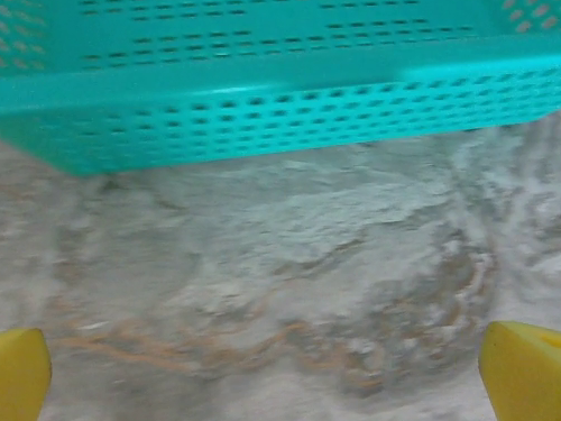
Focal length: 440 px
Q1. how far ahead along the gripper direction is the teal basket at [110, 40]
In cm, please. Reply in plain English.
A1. Close to 20.2 centimeters.

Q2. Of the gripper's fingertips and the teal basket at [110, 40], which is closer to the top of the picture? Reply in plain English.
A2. The teal basket at [110, 40] is nearer the top of the picture than the gripper's fingertips.

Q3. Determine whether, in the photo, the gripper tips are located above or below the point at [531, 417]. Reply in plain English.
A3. In the photo, the gripper tips are above the point at [531, 417].

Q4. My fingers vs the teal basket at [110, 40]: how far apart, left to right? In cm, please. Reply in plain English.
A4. Close to 9.0 centimeters left.

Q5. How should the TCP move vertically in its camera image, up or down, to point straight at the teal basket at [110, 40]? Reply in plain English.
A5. Move up in the image.

